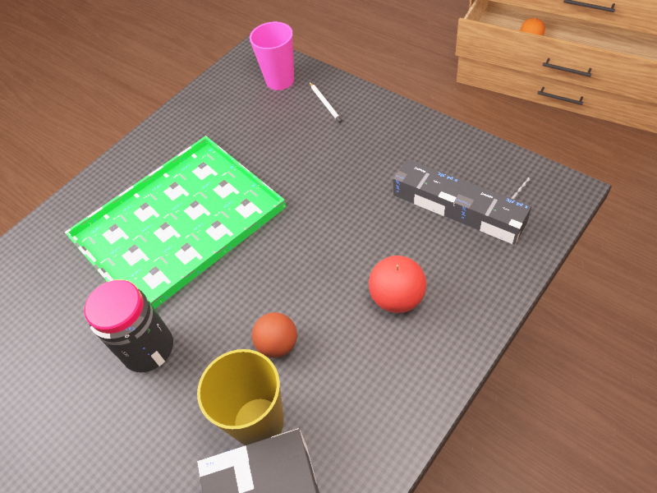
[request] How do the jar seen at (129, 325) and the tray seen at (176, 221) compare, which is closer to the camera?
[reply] the jar
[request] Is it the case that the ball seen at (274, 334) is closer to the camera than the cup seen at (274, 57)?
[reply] yes
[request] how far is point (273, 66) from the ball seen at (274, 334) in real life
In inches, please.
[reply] 19.7 inches
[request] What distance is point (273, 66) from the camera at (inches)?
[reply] 39.8 inches
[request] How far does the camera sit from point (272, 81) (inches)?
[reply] 41.1 inches
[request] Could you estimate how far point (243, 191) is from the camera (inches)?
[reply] 36.5 inches
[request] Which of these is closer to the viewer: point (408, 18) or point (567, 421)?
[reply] point (567, 421)
